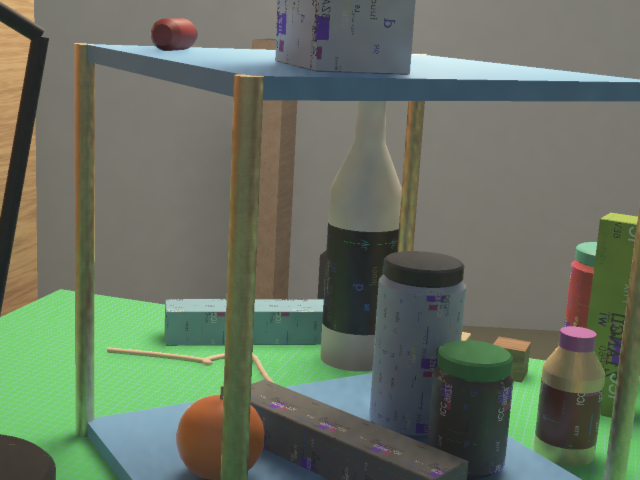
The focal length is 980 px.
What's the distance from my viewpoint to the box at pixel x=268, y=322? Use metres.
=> 1.086
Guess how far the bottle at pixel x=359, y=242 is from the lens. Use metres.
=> 0.997
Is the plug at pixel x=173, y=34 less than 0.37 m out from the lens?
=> No
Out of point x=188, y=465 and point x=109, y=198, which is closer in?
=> point x=188, y=465
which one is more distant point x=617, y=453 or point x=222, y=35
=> point x=222, y=35
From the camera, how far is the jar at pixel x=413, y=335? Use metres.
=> 0.815
